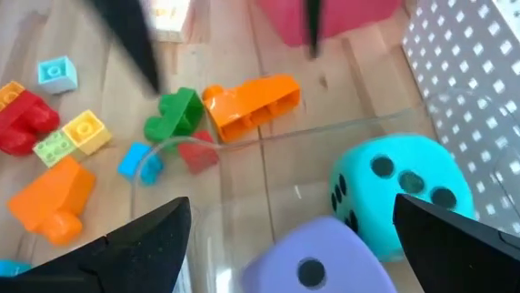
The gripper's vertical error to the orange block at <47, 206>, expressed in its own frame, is 7.0 cm down.
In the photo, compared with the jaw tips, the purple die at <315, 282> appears lower.
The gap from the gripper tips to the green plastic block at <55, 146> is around 29.0 cm.
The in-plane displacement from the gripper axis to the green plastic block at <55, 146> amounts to 22.4 cm to the left and 3.2 cm down.
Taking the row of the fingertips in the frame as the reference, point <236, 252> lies below it.
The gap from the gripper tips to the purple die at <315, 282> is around 8.6 cm.
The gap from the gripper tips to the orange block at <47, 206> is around 25.3 cm.
